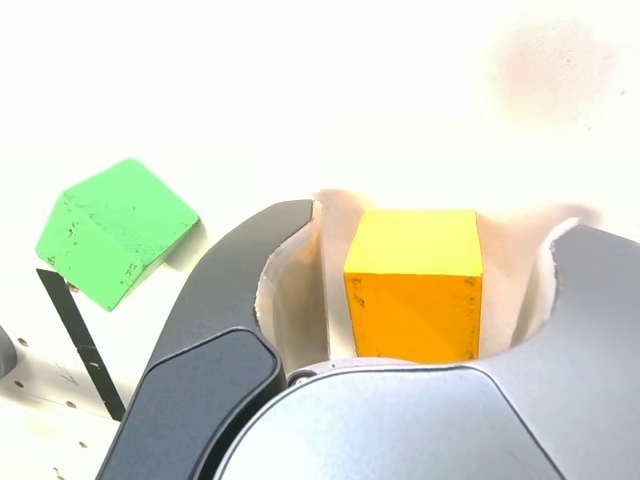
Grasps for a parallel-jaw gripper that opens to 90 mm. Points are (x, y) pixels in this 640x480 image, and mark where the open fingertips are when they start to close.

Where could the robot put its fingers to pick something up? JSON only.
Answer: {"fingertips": [[80, 173], [189, 272]]}

